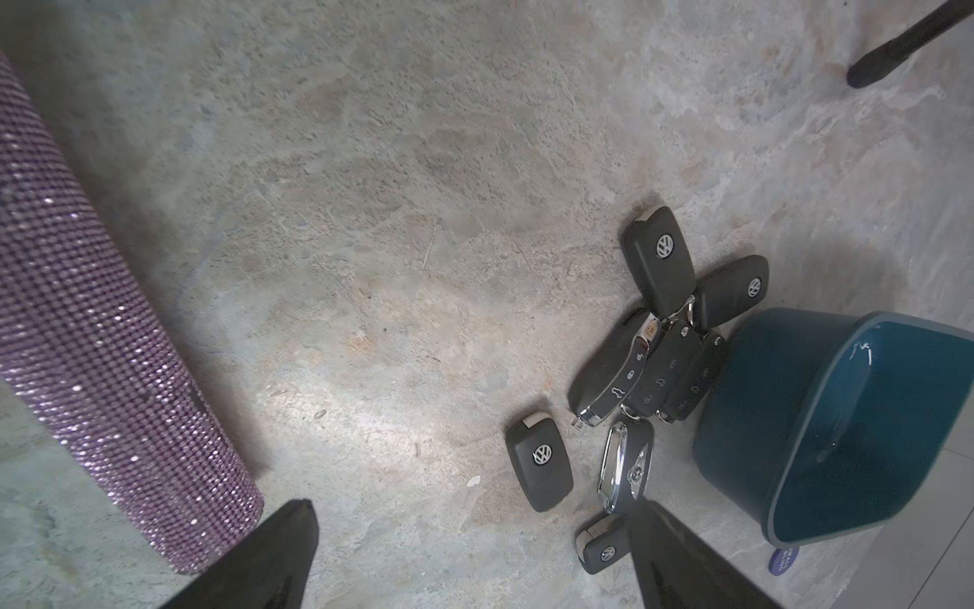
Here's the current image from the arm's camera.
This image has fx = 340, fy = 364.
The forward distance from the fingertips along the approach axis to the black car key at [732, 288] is fifteen centimetres.
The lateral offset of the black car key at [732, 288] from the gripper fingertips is seventeen centimetres to the right.
